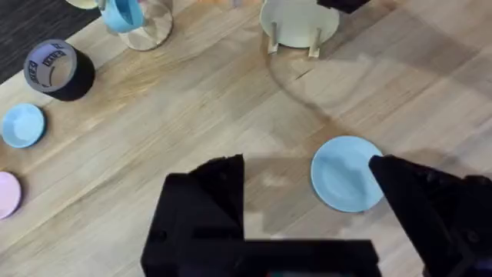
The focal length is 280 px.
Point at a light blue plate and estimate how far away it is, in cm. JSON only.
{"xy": [346, 185], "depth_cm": 42.4}
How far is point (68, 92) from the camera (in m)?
0.471
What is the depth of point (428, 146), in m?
0.426
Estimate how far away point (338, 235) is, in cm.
41.7
